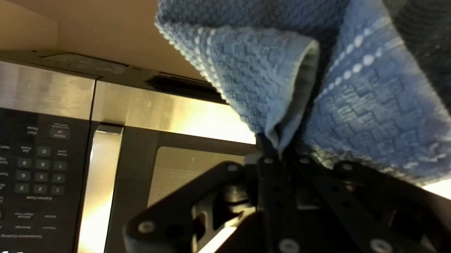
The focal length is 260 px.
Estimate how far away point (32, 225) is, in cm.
38.8
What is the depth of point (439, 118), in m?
0.107
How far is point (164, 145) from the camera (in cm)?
41.4
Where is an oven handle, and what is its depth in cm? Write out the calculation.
Location: (107, 140)
Endpoints: (86, 187), (113, 191)
Span in pixels = √((113 - 86)² + (191 - 187)²) = 27 px
Real span ≈ 3.9 cm
Depth = focal length · real span / span in pixels = 260 · 3.9 / 27 = 37.6 cm
